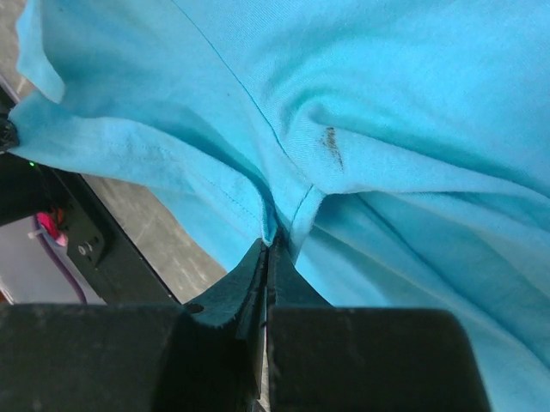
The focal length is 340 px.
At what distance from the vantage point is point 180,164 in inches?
6.64

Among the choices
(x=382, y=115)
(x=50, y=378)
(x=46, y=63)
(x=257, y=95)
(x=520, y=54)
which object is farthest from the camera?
(x=46, y=63)

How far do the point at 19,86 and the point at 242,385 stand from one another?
0.360m

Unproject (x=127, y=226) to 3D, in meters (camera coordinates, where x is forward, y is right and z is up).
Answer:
(0.289, -0.132, -0.019)

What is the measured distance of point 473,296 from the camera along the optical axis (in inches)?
5.34

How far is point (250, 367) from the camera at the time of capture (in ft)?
0.211

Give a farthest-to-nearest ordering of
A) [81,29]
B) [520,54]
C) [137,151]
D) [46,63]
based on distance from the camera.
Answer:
[46,63] → [81,29] → [137,151] → [520,54]

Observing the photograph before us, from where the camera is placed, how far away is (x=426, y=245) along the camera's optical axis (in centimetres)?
13.9

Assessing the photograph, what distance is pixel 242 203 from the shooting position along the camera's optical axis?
0.498 ft

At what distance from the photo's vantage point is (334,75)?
0.126 meters

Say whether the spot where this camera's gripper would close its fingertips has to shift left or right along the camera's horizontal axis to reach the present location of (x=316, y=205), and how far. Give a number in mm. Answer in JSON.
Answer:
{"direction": "right", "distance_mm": 19}

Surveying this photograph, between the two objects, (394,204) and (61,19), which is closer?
(394,204)

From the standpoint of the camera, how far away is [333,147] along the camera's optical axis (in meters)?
0.125

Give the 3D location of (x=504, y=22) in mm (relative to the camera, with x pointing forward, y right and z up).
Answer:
(98, 65, 54)

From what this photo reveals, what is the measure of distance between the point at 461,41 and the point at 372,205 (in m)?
0.067

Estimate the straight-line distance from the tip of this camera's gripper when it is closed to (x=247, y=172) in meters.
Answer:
0.036

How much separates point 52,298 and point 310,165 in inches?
18.76

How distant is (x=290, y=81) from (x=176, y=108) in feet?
0.241

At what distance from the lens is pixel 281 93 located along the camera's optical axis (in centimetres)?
13.7

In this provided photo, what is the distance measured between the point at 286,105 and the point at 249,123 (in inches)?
0.90

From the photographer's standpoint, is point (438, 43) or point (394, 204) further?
point (394, 204)

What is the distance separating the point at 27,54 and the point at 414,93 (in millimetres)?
266

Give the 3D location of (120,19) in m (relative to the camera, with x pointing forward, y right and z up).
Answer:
(0.180, -0.087, 0.100)

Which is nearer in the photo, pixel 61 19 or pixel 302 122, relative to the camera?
pixel 302 122

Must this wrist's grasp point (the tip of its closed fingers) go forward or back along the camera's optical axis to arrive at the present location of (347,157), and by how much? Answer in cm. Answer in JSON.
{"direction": "back", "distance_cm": 2.6}

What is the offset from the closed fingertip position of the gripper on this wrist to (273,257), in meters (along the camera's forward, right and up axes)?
(-0.030, 0.002, 0.000)

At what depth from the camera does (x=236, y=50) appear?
14.4 centimetres
